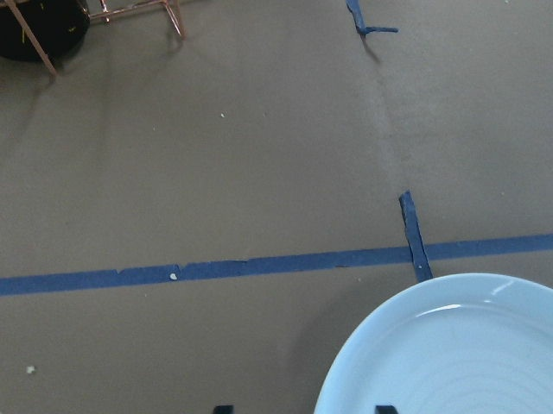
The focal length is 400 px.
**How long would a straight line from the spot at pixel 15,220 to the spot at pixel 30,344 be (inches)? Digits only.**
2.8

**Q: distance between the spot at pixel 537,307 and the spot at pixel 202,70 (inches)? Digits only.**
9.8

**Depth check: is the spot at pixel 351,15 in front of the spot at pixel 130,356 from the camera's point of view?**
no

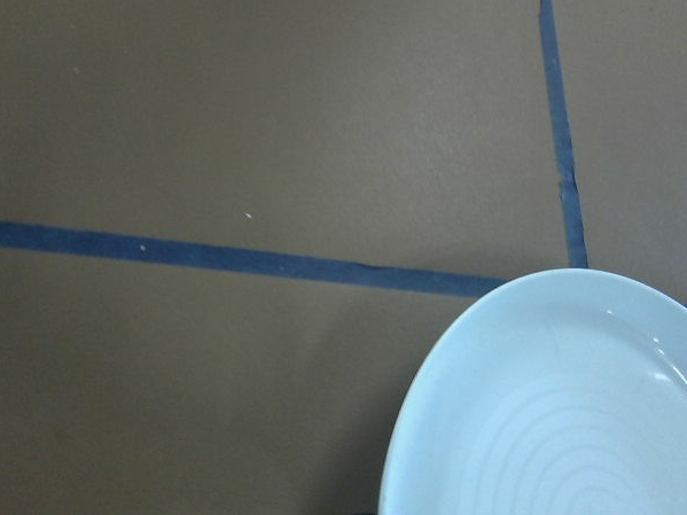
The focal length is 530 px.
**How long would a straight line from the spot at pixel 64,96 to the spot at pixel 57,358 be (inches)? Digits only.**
3.8

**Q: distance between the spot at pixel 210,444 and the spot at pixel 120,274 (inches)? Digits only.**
2.6

